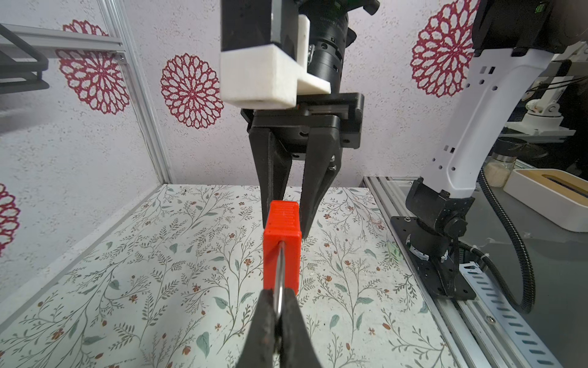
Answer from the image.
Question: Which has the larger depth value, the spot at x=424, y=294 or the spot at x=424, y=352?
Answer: the spot at x=424, y=294

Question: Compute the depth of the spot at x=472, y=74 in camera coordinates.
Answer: 291 millimetres

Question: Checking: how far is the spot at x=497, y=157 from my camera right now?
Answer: 600 millimetres

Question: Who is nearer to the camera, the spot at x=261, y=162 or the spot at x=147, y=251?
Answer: the spot at x=261, y=162

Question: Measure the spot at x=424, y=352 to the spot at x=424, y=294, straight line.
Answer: 93 millimetres

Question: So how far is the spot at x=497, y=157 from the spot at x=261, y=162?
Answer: 789 millimetres

